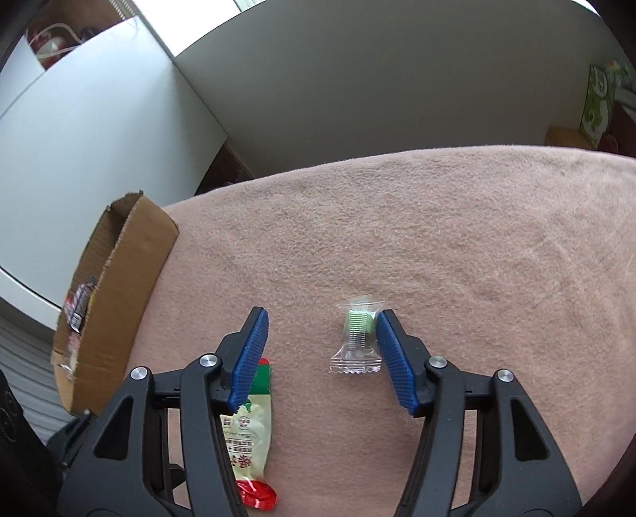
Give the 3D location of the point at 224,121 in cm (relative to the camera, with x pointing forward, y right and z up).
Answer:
(59.9, -27.4, 37.3)

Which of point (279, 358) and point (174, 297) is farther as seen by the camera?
point (174, 297)

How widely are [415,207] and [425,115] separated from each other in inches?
20.37

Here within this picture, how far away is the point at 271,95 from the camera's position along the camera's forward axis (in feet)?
1.70

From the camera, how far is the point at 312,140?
63.4 centimetres

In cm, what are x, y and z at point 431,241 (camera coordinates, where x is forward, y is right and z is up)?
(13.0, 6.4, 0.6)

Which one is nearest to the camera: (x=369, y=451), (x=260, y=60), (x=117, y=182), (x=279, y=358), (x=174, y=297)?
(x=369, y=451)

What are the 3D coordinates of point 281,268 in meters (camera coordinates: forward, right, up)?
(0.160, -0.025, -0.011)

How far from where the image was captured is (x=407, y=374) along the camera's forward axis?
7.0 cm

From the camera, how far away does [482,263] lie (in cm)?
11.2

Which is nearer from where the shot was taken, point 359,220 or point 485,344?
point 485,344

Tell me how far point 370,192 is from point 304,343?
0.353ft

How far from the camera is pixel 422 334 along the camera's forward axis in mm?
109

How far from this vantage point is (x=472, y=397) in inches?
2.29

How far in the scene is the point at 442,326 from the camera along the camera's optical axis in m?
0.11

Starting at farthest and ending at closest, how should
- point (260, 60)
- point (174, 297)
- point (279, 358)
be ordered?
1. point (260, 60)
2. point (174, 297)
3. point (279, 358)

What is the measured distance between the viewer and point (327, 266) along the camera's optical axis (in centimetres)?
14.8

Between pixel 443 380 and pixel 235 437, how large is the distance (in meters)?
0.12

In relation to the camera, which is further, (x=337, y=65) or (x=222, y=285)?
(x=337, y=65)

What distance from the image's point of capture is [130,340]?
179 millimetres

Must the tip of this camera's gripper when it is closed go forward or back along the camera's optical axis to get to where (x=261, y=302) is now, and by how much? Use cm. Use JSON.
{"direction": "forward", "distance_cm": 2.3}

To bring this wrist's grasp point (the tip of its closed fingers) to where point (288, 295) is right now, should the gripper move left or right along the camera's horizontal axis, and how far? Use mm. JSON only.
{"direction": "left", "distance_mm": 20}

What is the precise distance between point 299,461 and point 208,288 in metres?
0.14

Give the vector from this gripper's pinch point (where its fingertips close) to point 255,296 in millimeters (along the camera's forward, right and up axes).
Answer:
(27, -43, 6)

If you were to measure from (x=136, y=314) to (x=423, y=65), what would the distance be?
65.9 cm

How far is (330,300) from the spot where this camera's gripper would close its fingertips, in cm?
1.2
